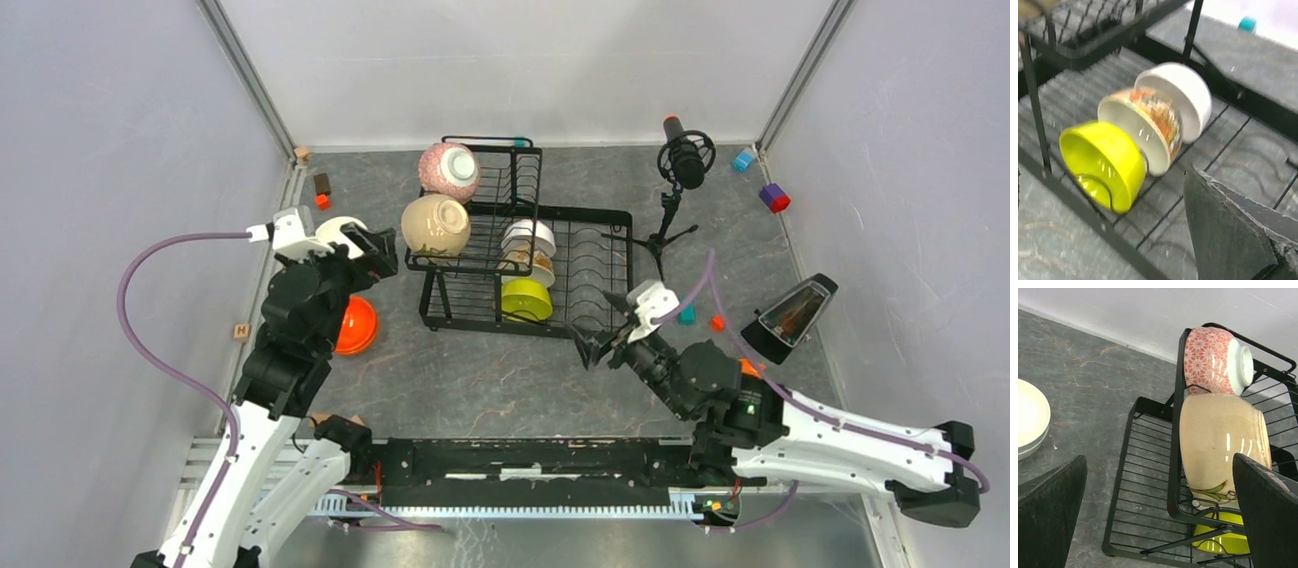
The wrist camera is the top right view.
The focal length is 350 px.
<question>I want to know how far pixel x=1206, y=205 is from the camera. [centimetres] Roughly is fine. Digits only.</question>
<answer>12</answer>
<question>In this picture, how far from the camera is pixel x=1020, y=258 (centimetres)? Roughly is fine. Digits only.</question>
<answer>38</answer>
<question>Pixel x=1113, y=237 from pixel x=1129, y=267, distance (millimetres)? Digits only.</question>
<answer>54</answer>
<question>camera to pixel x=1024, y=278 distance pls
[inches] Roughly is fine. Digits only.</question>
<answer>14</answer>
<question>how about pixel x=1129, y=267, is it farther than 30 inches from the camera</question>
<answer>nope</answer>
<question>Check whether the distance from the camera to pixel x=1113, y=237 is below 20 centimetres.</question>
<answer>nope</answer>
